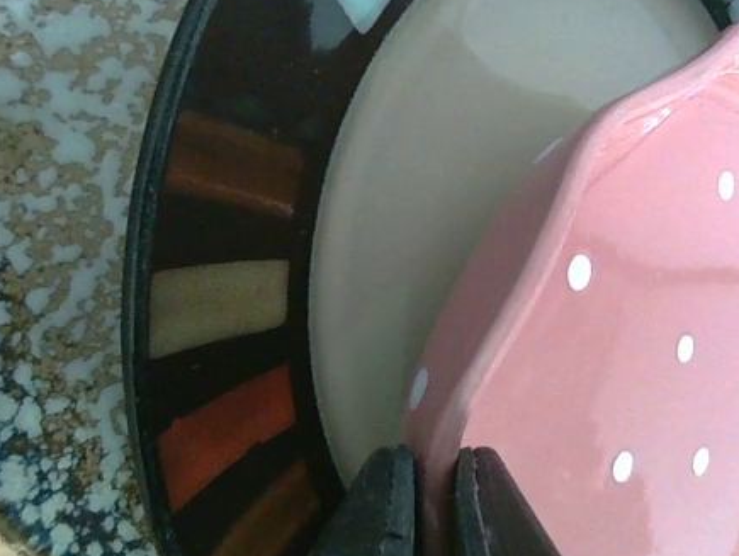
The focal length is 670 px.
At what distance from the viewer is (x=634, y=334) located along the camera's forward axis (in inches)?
5.43

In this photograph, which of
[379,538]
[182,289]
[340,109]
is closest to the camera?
[379,538]

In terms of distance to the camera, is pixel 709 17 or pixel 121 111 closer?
pixel 121 111

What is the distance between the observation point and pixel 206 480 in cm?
10.5

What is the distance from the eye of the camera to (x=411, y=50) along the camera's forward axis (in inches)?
5.08

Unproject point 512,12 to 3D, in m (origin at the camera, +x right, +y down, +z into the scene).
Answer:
(0.031, -0.058, 0.142)

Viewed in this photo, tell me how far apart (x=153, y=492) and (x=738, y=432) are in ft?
0.46

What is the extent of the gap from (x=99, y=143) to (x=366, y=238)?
50 mm

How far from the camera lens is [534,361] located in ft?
0.41

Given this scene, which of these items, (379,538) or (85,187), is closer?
(379,538)

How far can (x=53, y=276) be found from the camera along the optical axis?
104 millimetres

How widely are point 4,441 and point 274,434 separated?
40 millimetres

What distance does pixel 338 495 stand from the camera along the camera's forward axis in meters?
0.13

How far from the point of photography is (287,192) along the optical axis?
113mm

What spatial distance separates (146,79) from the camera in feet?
0.36

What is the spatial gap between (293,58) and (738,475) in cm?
15.0

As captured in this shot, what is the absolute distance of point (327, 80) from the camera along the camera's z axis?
113mm

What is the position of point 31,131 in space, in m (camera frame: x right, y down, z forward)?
(-0.050, -0.022, 0.101)

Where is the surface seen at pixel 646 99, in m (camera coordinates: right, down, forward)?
(0.047, -0.030, 0.109)

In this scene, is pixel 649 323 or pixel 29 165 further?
pixel 649 323

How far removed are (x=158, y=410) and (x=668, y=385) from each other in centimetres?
10.9

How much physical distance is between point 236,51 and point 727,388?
138mm

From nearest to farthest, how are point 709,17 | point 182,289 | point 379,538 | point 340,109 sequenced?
point 379,538
point 182,289
point 340,109
point 709,17
